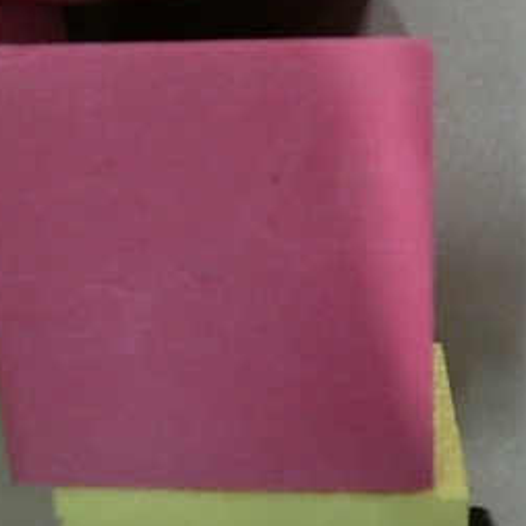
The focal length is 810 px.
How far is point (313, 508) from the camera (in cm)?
11.2
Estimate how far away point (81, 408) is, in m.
0.106
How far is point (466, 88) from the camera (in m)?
0.151
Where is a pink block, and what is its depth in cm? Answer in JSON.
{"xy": [201, 214], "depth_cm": 9.7}
